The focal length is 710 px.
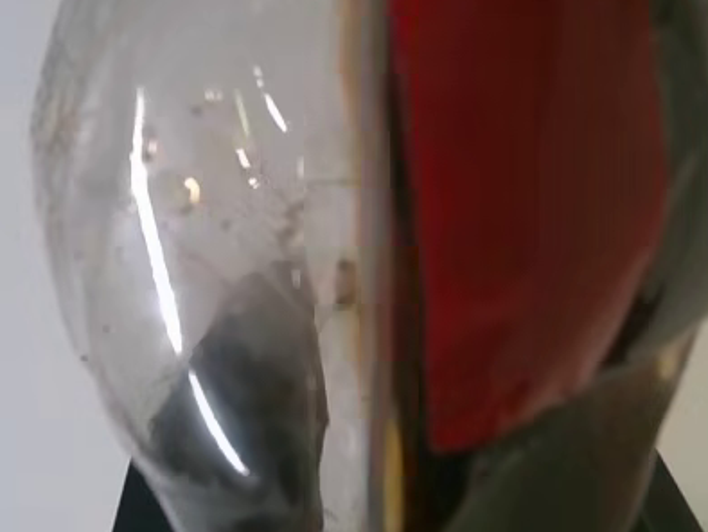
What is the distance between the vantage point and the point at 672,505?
0.237 feet

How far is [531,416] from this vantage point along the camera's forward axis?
0.07m

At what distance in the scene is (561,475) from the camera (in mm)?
69

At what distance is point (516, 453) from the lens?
0.07 meters

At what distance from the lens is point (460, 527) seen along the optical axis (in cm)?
6.6
